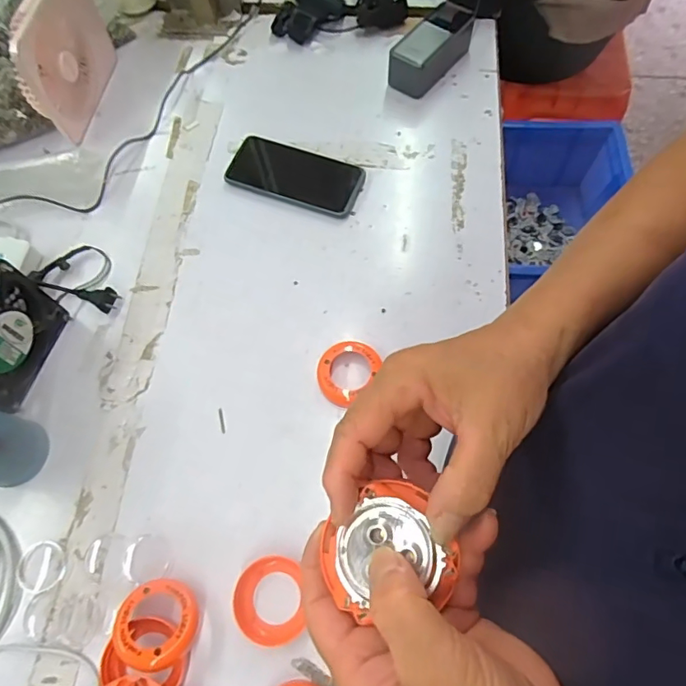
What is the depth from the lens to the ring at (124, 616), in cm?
41.4
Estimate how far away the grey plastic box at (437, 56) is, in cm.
65.6
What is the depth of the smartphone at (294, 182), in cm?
60.7
